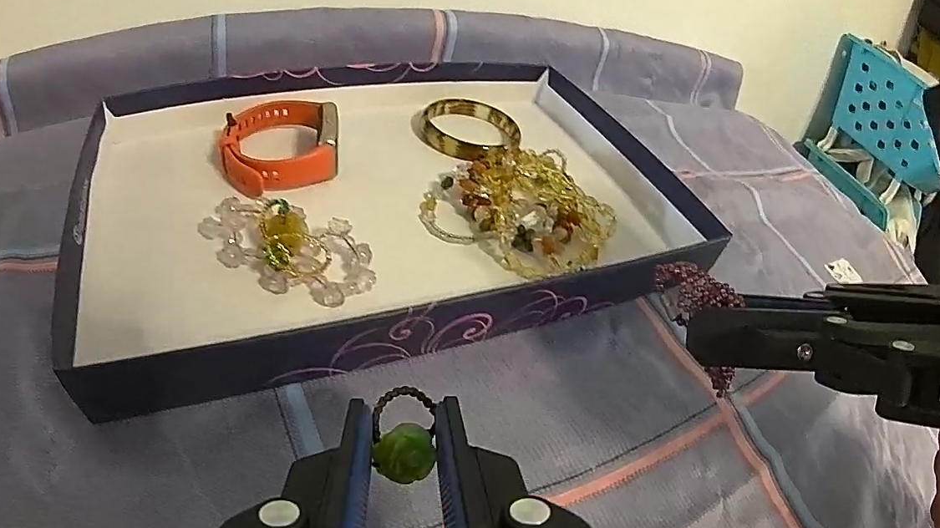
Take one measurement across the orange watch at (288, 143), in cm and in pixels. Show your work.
True span: about 5.8 cm
Edge pixels: (221, 159), (338, 132)
Span in pixels = sqrt((338 - 221)^2 + (159 - 132)^2) = 120 px
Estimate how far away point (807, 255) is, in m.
0.28
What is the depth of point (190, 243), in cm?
21.1
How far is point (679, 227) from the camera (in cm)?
25.6
